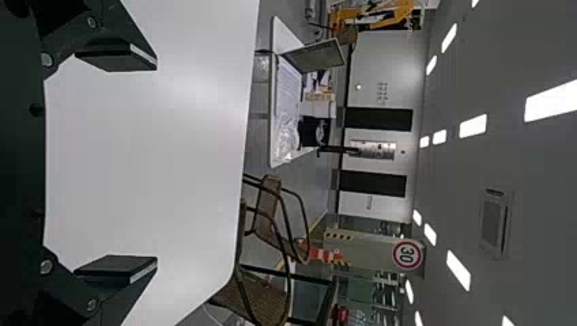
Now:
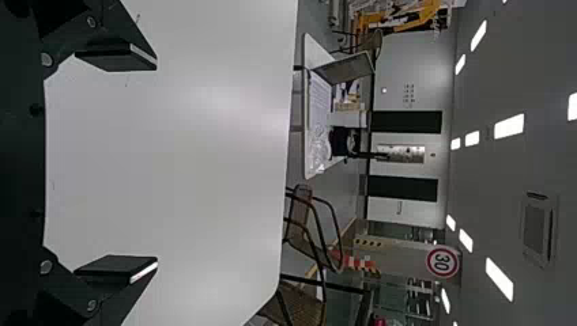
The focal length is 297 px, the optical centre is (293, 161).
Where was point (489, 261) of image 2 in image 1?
[450, 253]
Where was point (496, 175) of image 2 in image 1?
[459, 173]
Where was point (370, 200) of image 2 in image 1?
[342, 194]
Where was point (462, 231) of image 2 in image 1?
[427, 226]
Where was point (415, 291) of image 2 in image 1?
[382, 283]
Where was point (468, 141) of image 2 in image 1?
[436, 140]
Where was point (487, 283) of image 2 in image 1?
[447, 274]
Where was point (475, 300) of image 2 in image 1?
[436, 291]
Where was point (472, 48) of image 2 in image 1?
[443, 50]
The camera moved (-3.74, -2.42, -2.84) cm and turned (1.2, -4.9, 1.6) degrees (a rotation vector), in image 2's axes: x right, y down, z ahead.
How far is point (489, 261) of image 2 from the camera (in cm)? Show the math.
In image 1: (450, 253)
Lens distortion: small
With the camera's turn undone = (450, 253) rotated by (-1.2, 4.9, -1.6) degrees = (488, 260)
Parallax in x = 488 - 489 = -1 px, too small to triangulate
Estimated depth ~ 506.1 cm
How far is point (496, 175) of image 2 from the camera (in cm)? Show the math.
In image 1: (459, 173)
Lens distortion: small
With the camera's turn undone = (459, 173) rotated by (-1.2, 4.9, -1.6) degrees = (495, 175)
Parallax in x = 495 - 496 = -1 px, too small to triangulate
Estimated depth ~ 515.0 cm
